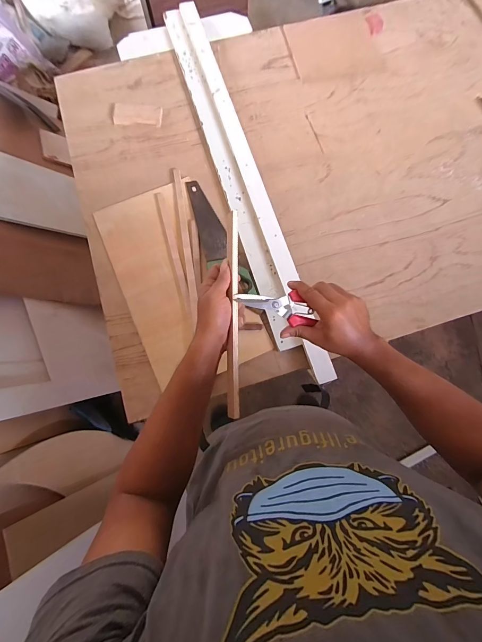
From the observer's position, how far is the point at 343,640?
7.45 inches

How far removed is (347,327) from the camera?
0.452 meters

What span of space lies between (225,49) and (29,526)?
1.684 m

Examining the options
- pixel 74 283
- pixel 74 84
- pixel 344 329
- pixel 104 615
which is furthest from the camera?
pixel 74 283

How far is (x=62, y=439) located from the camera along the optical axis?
1130mm

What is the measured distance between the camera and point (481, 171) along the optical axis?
940 millimetres

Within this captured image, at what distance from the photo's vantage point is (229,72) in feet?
3.338

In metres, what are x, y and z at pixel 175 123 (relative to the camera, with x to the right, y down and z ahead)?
(-0.212, -0.638, 0.971)

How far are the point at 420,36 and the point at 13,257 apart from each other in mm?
1723

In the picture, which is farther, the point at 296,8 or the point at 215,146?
the point at 296,8

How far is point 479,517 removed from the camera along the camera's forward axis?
0.861ft

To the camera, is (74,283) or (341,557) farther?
(74,283)

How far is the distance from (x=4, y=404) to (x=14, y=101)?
4.705 ft

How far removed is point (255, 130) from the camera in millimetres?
968

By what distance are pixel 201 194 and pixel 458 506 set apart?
2.981ft

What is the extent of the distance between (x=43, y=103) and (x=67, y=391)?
4.885 ft

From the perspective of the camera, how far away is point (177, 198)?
0.904 m

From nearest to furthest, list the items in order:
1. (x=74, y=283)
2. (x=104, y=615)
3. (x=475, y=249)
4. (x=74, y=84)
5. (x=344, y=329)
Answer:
(x=104, y=615) → (x=344, y=329) → (x=475, y=249) → (x=74, y=84) → (x=74, y=283)

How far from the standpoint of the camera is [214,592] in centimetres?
23.1

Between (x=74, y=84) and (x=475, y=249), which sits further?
(x=74, y=84)

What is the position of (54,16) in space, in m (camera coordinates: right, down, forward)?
(-0.993, -1.620, 1.601)

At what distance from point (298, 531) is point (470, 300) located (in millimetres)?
851

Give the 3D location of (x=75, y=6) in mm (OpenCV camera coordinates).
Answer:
(-912, -1730, 1654)
